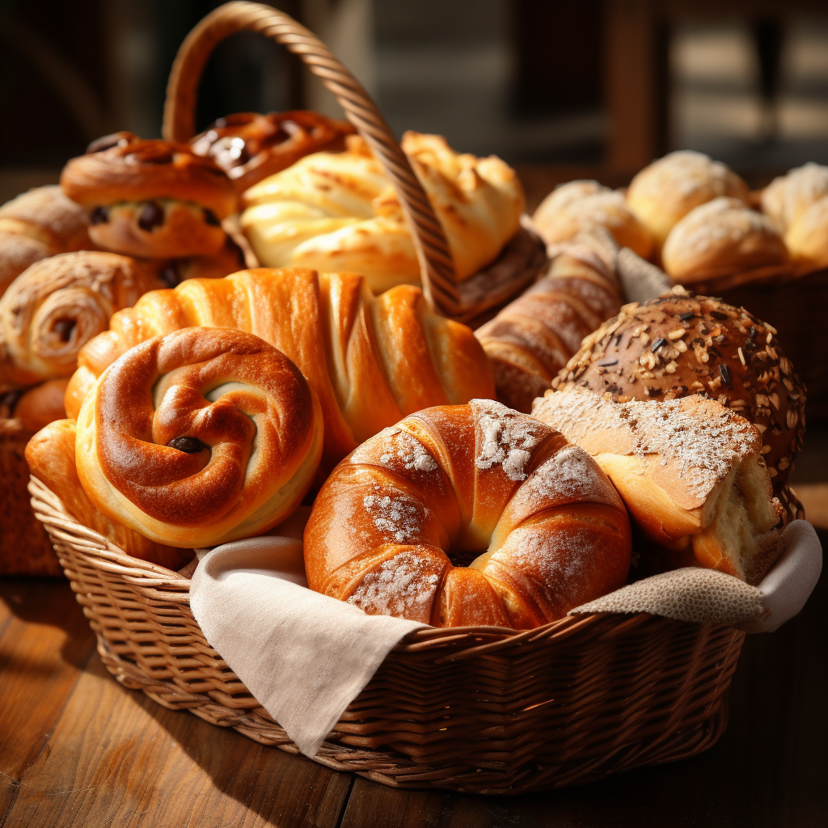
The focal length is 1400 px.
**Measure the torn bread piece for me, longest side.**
~4.7in

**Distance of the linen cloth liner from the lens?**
~21.7in

